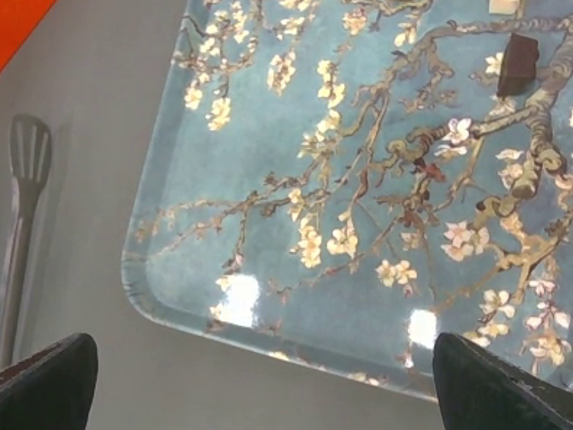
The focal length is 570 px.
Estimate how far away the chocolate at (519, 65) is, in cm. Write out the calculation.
Actual span ≈ 3.3 cm
Edge pixels: (514, 94), (525, 36)
Apparent span = √((525 - 514)² + (94 - 36)²) = 59 px
Distance = focal length × actual span / apparent span = 570 × 3.3 / 59 = 31.9 cm
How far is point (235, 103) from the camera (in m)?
0.413
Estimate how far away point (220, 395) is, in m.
0.386
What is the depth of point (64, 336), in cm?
45.0
